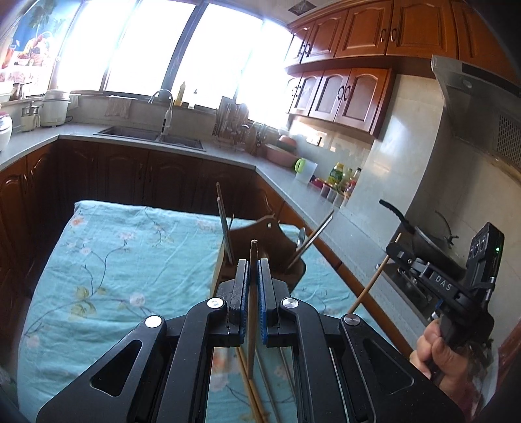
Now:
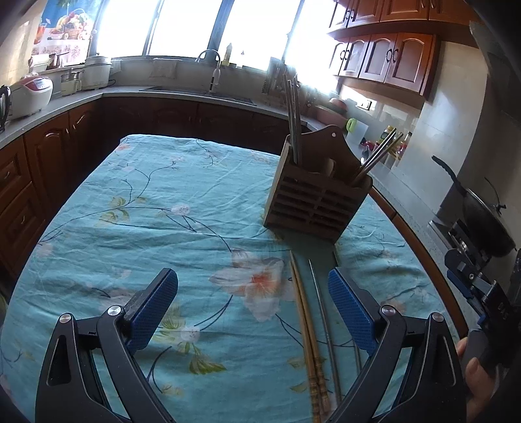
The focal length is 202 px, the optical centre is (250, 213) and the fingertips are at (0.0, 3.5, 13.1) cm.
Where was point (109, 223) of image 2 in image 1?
[81, 317]
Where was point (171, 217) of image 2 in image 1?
[131, 309]
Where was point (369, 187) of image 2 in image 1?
[302, 269]
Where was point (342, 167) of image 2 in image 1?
[277, 253]
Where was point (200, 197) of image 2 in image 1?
[152, 284]
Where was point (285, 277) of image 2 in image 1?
[231, 355]
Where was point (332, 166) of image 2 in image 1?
[267, 258]
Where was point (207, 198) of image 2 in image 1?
[158, 285]
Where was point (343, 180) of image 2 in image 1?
[277, 269]
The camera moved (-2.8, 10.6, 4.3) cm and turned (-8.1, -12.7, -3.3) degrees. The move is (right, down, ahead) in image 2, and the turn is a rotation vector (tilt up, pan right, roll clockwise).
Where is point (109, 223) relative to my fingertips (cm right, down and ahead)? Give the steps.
In image 1: (81, 317)
Lens distortion: too large to triangulate
Depth by eye ≈ 24.0 cm
Right of the camera ≈ -20.4 cm
Down from the camera ≈ 1.4 cm
From the fingertips = (right, down, depth) - fingertips = (-20.4, 1.4, 24.0) - (0.0, 3.5, 13.1) = (-20.4, -2.1, 10.9) cm
Would the fingertips close on that exact spot? no
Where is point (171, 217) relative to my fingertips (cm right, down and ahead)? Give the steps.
In image 1: (131, 309)
Lens distortion: too large to triangulate
Depth by eye ≈ 28.8 cm
Right of the camera ≈ -12.0 cm
Down from the camera ≈ 0.6 cm
From the fingertips = (right, down, depth) - fingertips = (-12.0, 0.6, 28.8) - (0.0, 3.5, 13.1) = (-12.0, -2.9, 15.7) cm
Would the fingertips close on that exact spot? no
